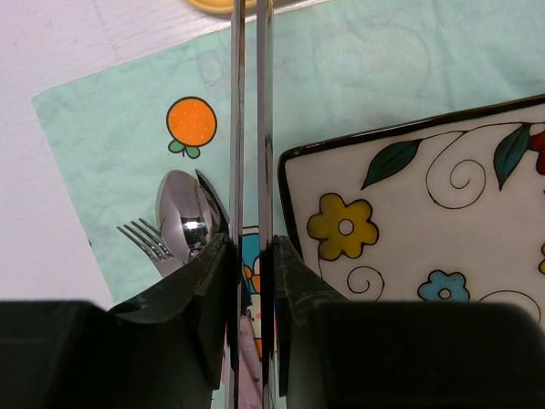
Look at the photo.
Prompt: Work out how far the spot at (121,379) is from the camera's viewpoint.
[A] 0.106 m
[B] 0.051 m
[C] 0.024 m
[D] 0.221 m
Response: [B] 0.051 m

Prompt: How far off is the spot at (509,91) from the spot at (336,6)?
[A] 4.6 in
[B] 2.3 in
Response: [A] 4.6 in

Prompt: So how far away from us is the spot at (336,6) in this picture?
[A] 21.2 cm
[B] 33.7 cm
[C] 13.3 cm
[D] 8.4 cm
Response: [A] 21.2 cm

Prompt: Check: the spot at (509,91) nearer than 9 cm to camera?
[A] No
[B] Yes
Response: [A] No

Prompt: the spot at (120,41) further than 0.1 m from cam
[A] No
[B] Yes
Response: [B] Yes

